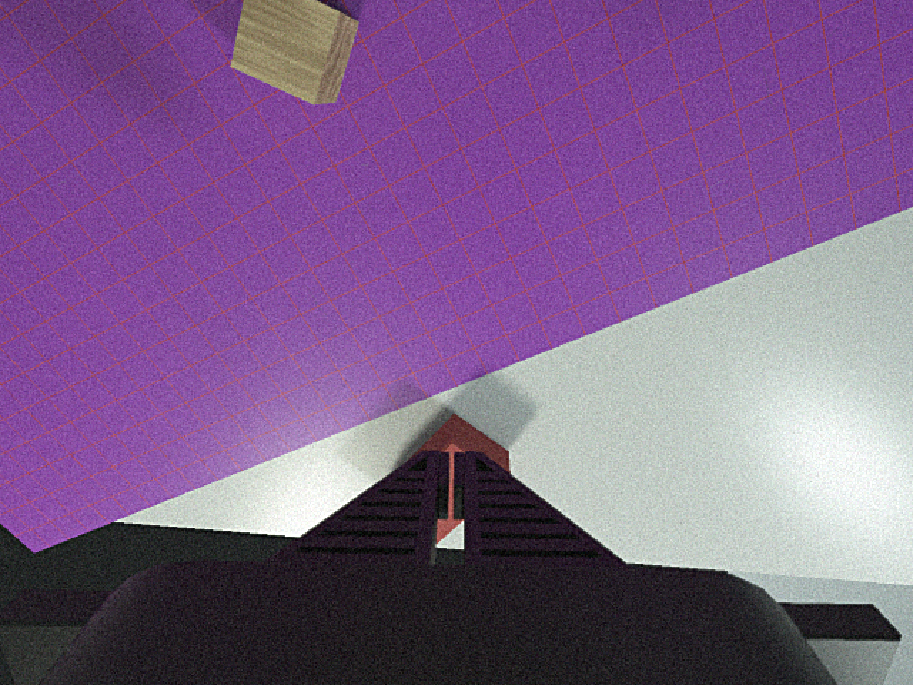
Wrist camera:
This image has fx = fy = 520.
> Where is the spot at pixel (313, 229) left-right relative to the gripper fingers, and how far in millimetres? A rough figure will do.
left: 49
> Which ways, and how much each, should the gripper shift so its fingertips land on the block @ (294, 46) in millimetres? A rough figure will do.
left: 41 / up: 96 / forward: 43
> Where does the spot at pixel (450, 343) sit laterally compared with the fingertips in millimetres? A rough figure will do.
left: 2
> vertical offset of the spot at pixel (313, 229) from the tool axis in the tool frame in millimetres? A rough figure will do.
up: 47
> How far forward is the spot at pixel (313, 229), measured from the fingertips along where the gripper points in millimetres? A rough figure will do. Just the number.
73
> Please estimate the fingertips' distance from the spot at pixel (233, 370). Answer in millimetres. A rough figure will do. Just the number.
120
